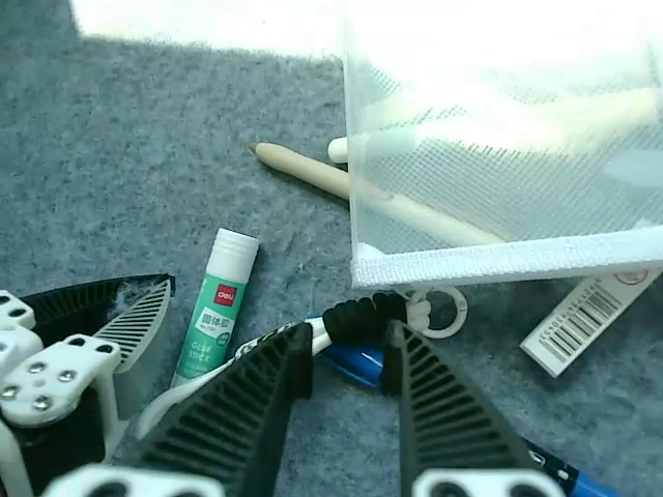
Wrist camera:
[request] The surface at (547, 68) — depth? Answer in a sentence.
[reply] Relative to the camera, the surface at (547, 68) sits at a depth of 7.4 inches.
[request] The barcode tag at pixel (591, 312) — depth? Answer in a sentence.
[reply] Relative to the camera, the barcode tag at pixel (591, 312) sits at a depth of 6.1 inches.
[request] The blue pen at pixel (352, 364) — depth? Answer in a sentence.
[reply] Relative to the camera, the blue pen at pixel (352, 364) sits at a depth of 7.3 inches.
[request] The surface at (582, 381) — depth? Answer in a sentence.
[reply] Relative to the camera, the surface at (582, 381) sits at a depth of 6.6 inches.
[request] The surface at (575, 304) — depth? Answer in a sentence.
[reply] Relative to the camera, the surface at (575, 304) sits at a depth of 6.2 inches.
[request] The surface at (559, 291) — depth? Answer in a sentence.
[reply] Relative to the camera, the surface at (559, 291) sits at a depth of 6.8 inches.
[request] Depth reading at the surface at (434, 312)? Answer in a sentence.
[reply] The surface at (434, 312) lies at roughly 7.5 inches from the camera.
